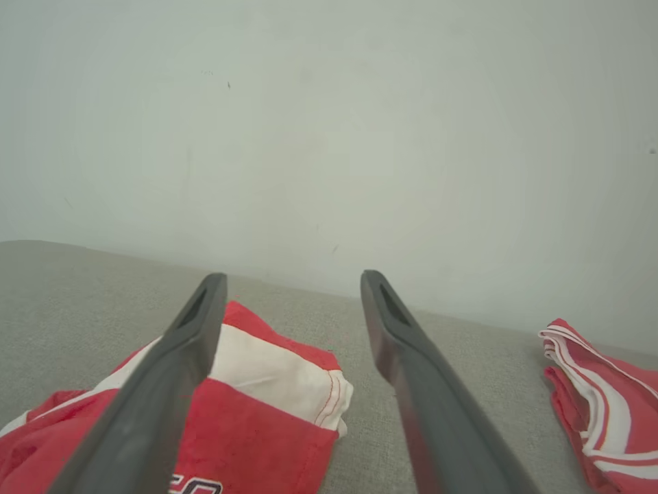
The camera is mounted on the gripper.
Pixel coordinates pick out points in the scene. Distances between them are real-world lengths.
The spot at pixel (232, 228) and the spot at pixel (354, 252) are 22.4 centimeters apart.
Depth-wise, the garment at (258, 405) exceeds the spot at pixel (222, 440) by 2.5 centimeters.
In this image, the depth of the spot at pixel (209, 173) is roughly 58.0 centimeters.
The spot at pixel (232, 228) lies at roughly 60.4 centimeters from the camera.
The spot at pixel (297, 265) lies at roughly 59.9 centimeters from the camera.
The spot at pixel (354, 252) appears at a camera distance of 56.9 centimeters.
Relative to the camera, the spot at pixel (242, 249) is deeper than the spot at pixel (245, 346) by 43.5 centimeters.
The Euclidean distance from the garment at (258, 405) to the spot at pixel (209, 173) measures 49.5 centimeters.
